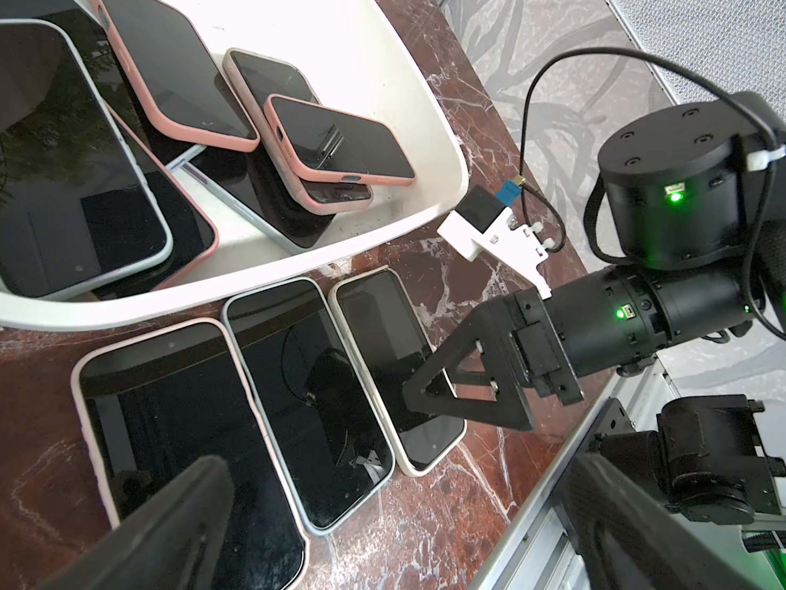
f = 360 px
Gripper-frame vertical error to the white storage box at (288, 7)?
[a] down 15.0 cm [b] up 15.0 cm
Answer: b
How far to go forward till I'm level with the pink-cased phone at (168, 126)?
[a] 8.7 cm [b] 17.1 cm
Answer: b
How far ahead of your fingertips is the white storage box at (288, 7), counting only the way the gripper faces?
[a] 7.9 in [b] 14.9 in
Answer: b
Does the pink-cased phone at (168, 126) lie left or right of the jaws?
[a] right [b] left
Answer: b
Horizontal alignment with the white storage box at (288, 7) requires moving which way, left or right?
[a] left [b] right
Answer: a
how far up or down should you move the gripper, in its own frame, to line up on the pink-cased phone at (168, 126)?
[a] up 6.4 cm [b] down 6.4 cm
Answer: a
